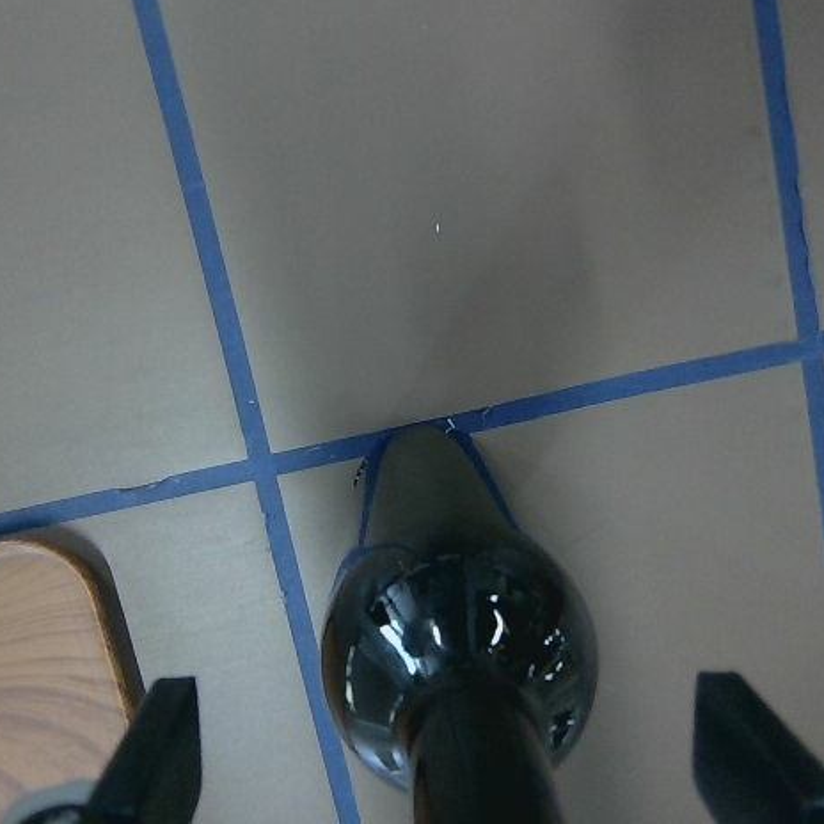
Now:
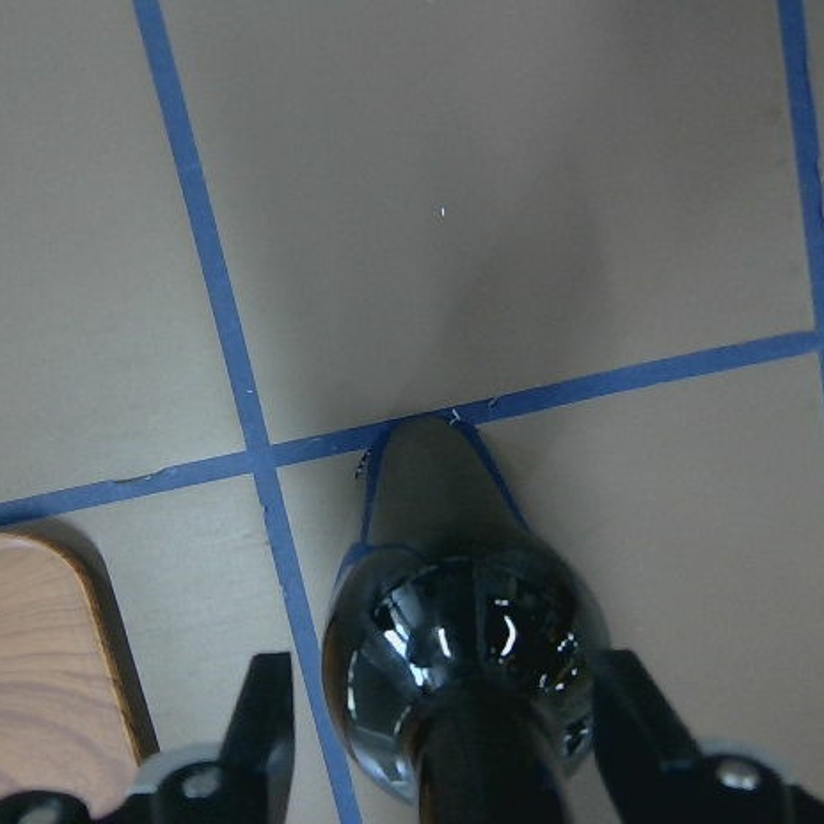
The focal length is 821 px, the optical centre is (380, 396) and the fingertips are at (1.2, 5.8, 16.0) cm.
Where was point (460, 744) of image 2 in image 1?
[451, 731]
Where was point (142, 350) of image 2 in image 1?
[148, 362]
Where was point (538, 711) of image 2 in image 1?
[526, 699]
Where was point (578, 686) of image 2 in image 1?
[565, 678]
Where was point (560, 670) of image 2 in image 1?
[547, 662]
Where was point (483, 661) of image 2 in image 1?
[474, 651]
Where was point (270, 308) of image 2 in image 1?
[272, 320]
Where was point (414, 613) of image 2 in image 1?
[408, 608]
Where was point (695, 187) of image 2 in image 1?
[680, 203]
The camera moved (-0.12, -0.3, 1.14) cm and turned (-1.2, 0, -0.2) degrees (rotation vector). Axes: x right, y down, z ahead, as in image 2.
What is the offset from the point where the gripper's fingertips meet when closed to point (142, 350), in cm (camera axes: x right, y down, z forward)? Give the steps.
In image 1: (148, 362)
Lens distortion: small
Without the rotation = (148, 362) rotated by (1.2, 0, 0.2) degrees = (148, 344)
Disparity in x = 148 - 142 = 6 px, too small to triangulate
Depth by eye ≈ 33.9 cm
Right of the camera = (x - centre x) * depth / focal length = (142 - 380) * 33.9 / 821 = -9.8 cm
Down from the camera = (y - centre y) * depth / focal length = (350 - 396) * 33.9 / 821 = -1.9 cm
From the fingertips = (right, down, depth) - fingertips = (-9.8, -1.9, 33.9) - (1.2, 5.8, 16.0) = (-11.0, -7.7, 17.9) cm
Would the fingertips close on that exact spot? no
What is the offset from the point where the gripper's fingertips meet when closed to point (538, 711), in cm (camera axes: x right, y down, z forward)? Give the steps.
In image 1: (526, 699)
Lens distortion: small
Without the rotation = (526, 699) rotated by (1.2, 0, 0.2) degrees = (524, 680)
Disparity in y = 680 - 711 = -31 px
Pixels from centre = 680 - 396 = 284 px
Depth = (focal length * move down - pixels from centre * move ahead) / disparity = (821 * (-0.3) - 284 * 1.14) / (-31) = (-246.3 - 323.76) / (-31) = -570.06 / (-31) = 18.4 cm
Right of the camera = (x - centre x) * depth / focal length = (538 - 380) * 18.4 / 821 = 3.5 cm
Down from the camera = (y - centre y) * depth / focal length = (711 - 396) * 18.4 / 821 = 7.1 cm
From the fingertips = (right, down, depth) - fingertips = (3.5, 7.1, 18.4) - (1.2, 5.8, 16.0) = (2.3, 1.3, 2.4) cm
Would the fingertips close on that exact spot? no
